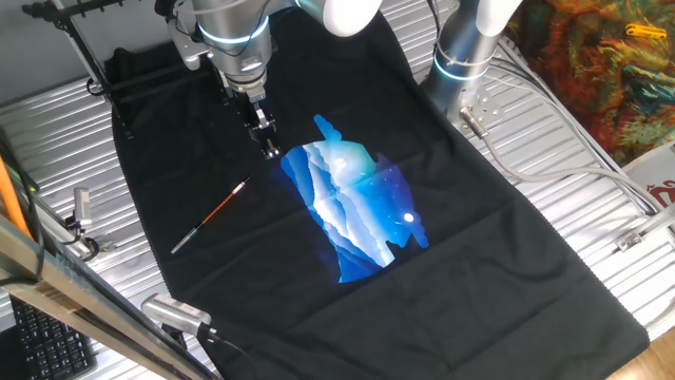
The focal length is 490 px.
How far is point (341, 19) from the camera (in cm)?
62.7
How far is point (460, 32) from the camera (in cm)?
98.5
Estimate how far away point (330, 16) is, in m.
0.625
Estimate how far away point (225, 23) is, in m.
0.654
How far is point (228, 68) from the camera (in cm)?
73.2
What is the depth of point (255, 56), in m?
0.724
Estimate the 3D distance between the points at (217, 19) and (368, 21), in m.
0.203
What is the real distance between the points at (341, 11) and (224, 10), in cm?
15.3
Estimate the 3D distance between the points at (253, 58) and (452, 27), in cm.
47.3
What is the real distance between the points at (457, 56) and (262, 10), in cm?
50.9
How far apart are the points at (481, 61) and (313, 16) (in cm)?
51.7
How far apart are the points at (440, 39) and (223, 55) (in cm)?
53.9
